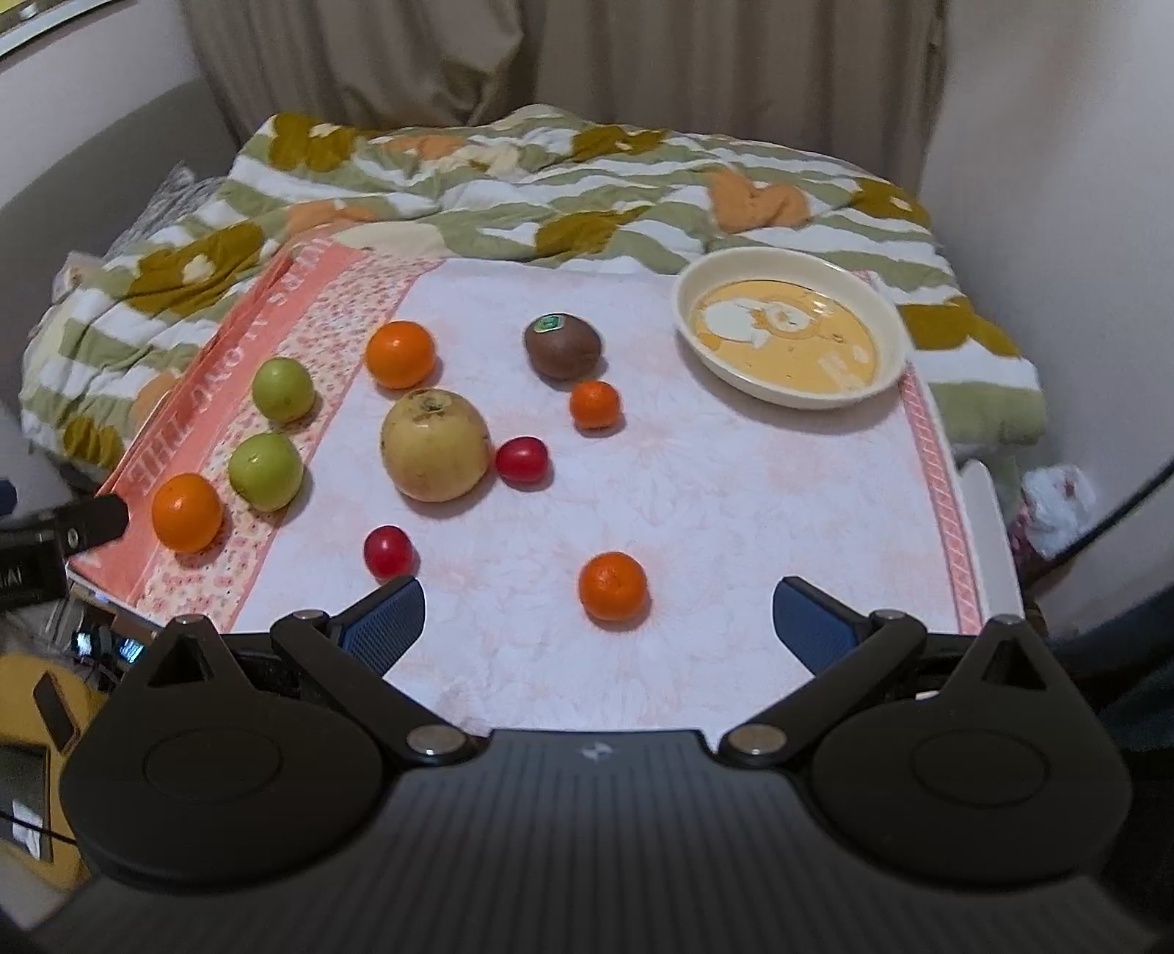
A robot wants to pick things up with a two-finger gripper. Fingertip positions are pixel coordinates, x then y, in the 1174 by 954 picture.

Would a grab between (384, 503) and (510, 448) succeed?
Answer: No

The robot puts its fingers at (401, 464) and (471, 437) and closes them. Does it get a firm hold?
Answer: No

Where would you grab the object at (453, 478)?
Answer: [[371, 477], [502, 425]]

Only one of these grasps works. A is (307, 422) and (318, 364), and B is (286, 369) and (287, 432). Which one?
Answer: B

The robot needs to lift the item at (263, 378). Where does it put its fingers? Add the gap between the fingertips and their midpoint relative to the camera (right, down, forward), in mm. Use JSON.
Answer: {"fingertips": [[244, 429], [326, 363]], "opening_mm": 87, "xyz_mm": [-244, -45, 385]}

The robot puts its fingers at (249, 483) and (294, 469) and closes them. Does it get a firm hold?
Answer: No

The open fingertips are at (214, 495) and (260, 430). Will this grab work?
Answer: No

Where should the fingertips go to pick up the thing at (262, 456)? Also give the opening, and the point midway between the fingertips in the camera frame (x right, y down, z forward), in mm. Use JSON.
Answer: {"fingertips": [[246, 525], [299, 438]], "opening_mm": 78, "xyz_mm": [-225, 20, 337]}

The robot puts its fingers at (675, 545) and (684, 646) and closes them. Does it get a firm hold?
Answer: No

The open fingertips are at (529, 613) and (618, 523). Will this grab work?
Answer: No

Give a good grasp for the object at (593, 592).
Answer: [[561, 594], [665, 595]]

